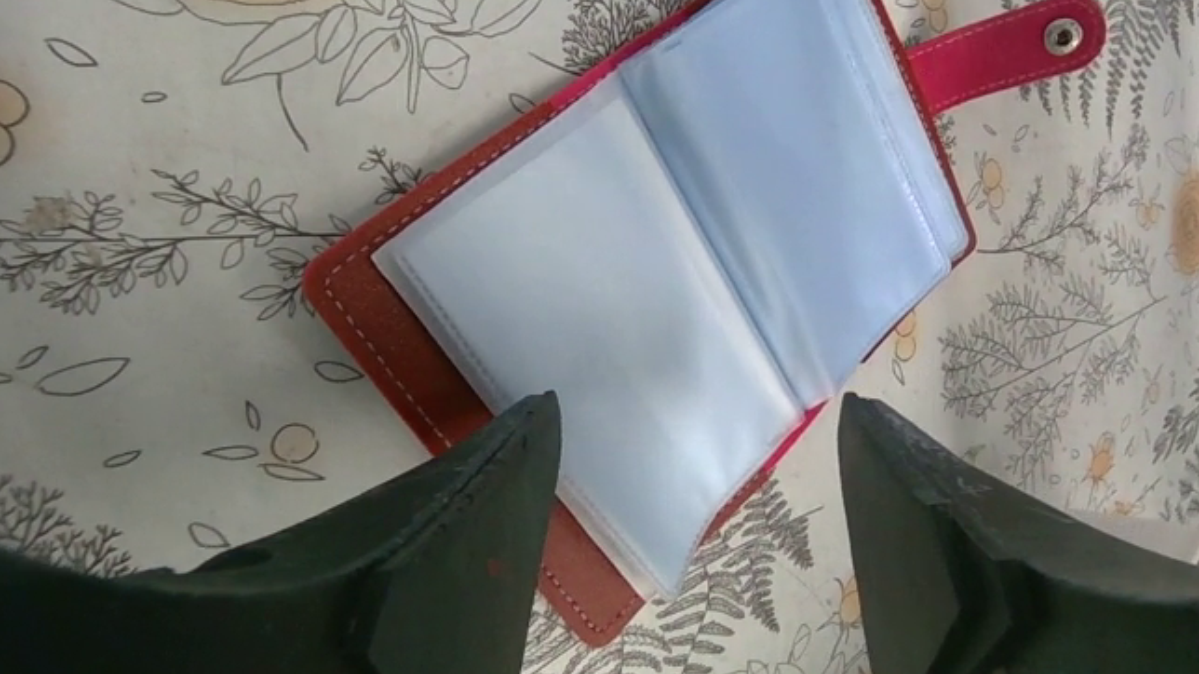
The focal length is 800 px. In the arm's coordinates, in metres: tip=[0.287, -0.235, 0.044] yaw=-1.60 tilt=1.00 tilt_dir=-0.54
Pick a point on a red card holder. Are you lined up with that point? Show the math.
Red card holder: pixel (1032, 45)
Where the gripper would land if it went straight down: (625, 398)
Error right in the picture ≈ 0.114 m
Error up in the picture ≈ 0.089 m
Picture right, in the arm's axes = (cos(yaw), sin(yaw)) = (cos(-1.60), sin(-1.60)) = (-0.029, -1.000)
Picture up, in the arm's axes = (-sin(yaw), cos(yaw)) = (1.000, -0.029)
Move = error right × picture right + error up × picture up = 0.114 × (-0.029, -1.000) + 0.089 × (1.000, -0.029) = (0.086, -0.117) m
Target = tip + move = (0.287, -0.235) + (0.086, -0.117) = (0.373, -0.352) m
Distance to move = √(0.086² + (-0.117)²) = 0.145 m
Lined up (within 0.02 m)? 0.145 ≥ 0.02, so no
